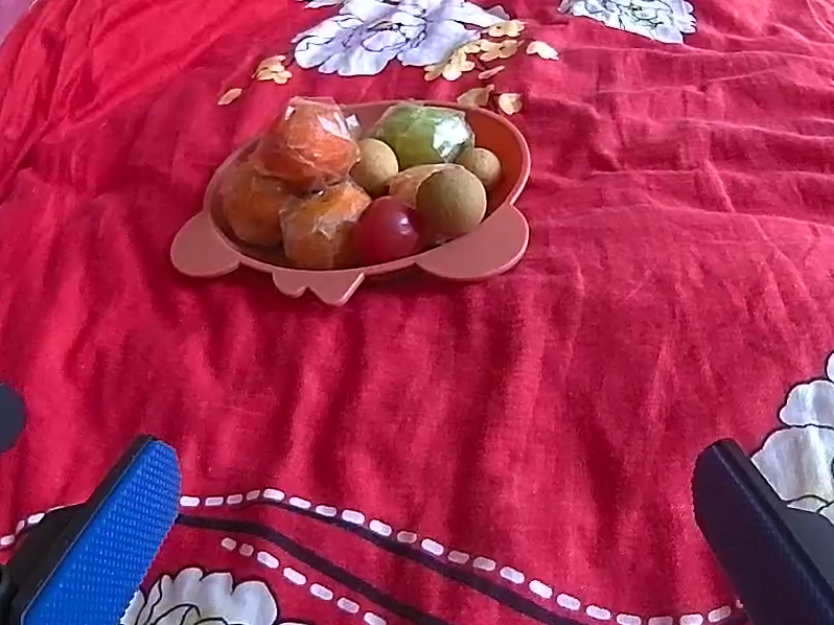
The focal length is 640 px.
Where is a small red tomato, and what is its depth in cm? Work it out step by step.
Location: (387, 233)
Edge pixels: (354, 237), (417, 222)
Size in the image = sqrt((417 - 354)**2 + (237 - 222)**2) = 65 px
Real size ~ 2.6 cm
Distance = focal length * real size / size in the image = 640 * 2.6 / 65 = 25.6 cm
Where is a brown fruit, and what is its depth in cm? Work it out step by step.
Location: (450, 200)
Edge pixels: (420, 217), (483, 186)
Size in the image = sqrt((483 - 420)**2 + (217 - 186)**2) = 70 px
Real size ~ 2.7 cm
Distance = focal length * real size / size in the image = 640 * 2.7 / 70 = 24.7 cm
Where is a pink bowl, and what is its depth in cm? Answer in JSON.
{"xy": [201, 252], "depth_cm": 27.2}
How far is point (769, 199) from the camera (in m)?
0.264
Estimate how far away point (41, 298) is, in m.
0.266
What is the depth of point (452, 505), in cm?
18.5
